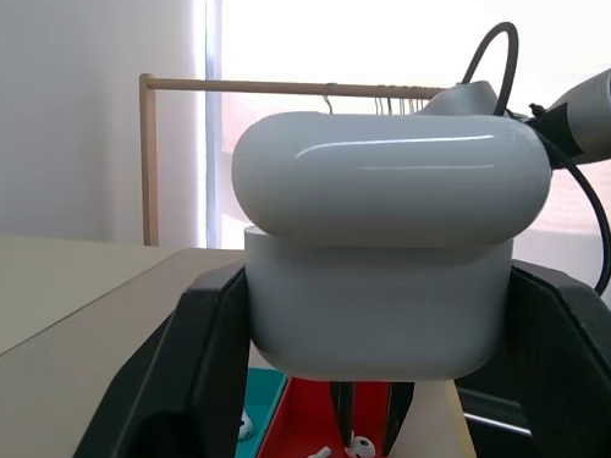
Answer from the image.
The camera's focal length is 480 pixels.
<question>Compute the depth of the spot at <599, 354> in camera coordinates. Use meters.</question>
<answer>0.061 meters.</answer>
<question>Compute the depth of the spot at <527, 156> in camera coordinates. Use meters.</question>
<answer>0.074 meters.</answer>
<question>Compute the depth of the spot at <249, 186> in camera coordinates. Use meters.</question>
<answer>0.078 meters.</answer>
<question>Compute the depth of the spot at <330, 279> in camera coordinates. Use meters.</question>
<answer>0.085 meters.</answer>
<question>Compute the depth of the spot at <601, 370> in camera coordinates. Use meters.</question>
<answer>0.059 meters.</answer>
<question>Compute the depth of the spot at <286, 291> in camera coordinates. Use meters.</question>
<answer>0.087 meters.</answer>
